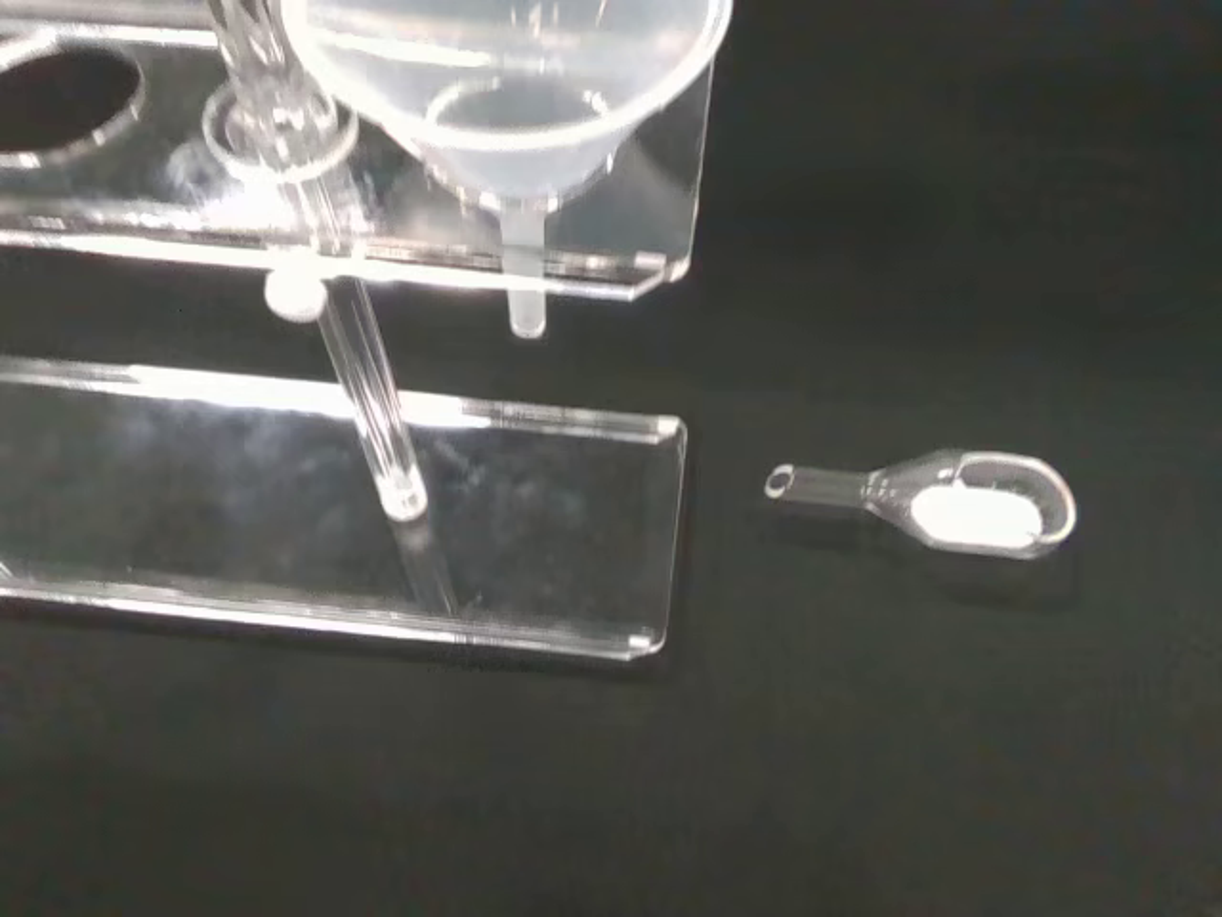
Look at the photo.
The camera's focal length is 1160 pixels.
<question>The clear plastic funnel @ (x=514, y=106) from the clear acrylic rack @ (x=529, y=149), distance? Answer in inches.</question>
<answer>1.8</answer>
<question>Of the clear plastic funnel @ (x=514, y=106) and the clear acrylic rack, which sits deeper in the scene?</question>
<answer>clear plastic funnel</answer>
